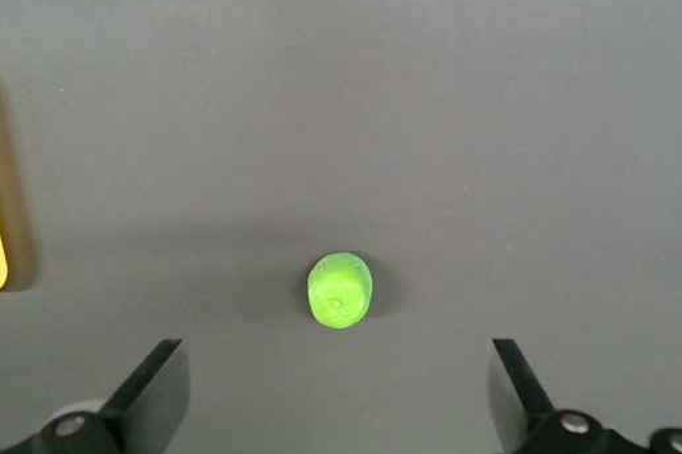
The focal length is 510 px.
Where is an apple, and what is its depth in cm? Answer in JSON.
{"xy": [341, 291], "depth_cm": 53.4}
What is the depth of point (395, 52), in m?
0.540
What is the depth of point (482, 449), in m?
0.645
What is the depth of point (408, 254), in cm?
59.0
